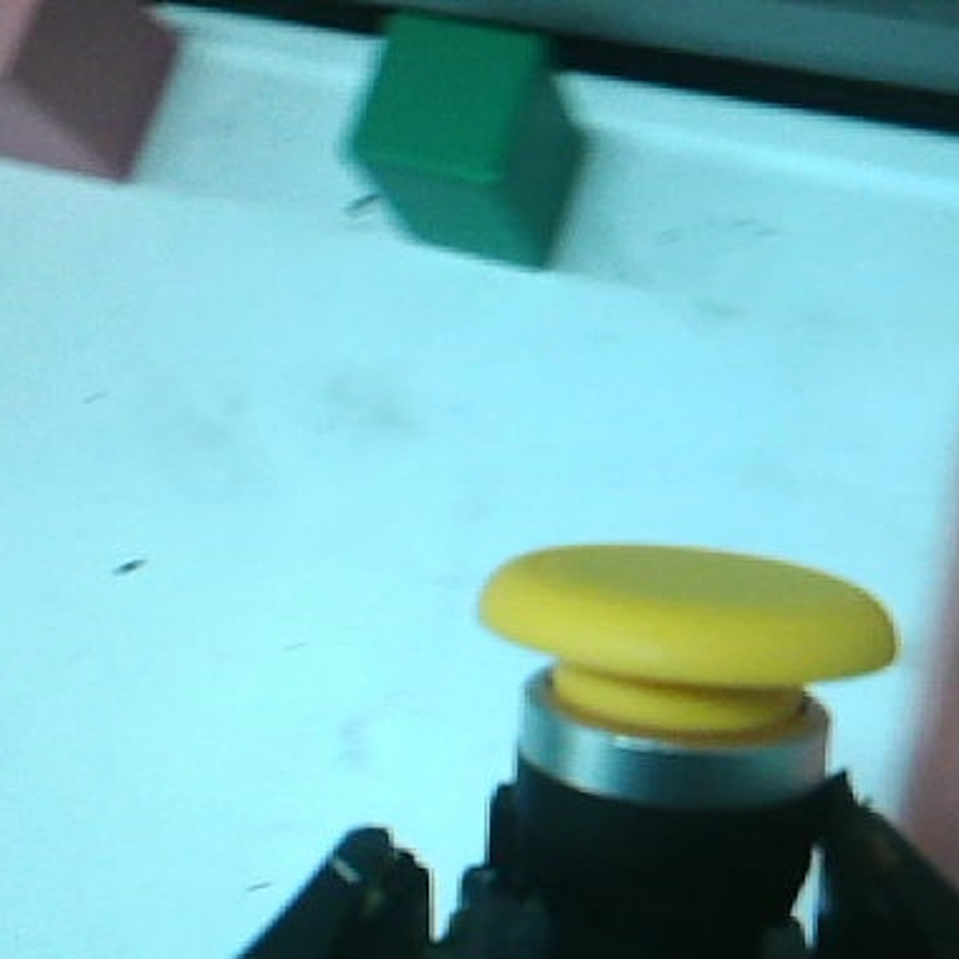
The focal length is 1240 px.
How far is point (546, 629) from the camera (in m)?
0.101
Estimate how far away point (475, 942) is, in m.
0.091
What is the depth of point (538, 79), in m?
0.346
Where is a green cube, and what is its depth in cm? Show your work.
Position in the image: (468, 145)
Opposite edges: (365, 108), (575, 162)
Size in pixels = √((575 - 365)² + (162 - 108)²) = 217 px
Actual size ≈ 6.4 cm
Depth = focal length × actual size / size in pixels = 1240 × 6.4 / 217 = 36.6 cm
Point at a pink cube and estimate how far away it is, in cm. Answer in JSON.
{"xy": [54, 82], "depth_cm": 38.1}
